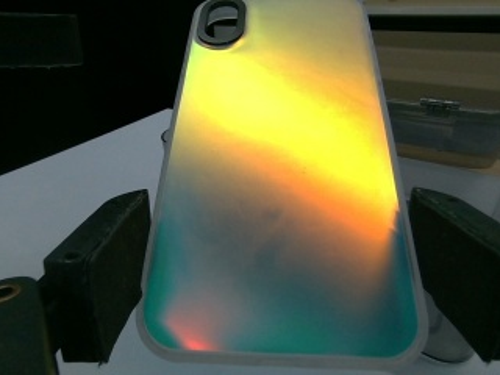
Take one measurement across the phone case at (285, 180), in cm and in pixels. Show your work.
Physical size: about 7.0 cm
Edges: (160, 180), (399, 180)
Size in the image = 399 - 160 = 239 px
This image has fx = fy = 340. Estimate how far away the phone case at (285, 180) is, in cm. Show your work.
Depth = focal length * physical size / size in the image = 340 * 7.0 / 239 = 10.0 cm
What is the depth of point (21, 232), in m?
0.317
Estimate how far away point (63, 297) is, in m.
0.064
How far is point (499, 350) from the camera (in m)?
0.067
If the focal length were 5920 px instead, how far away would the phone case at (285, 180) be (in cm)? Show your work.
Depth = focal length * physical size / size in the image = 5920 * 7.0 / 239 = 173.4 cm
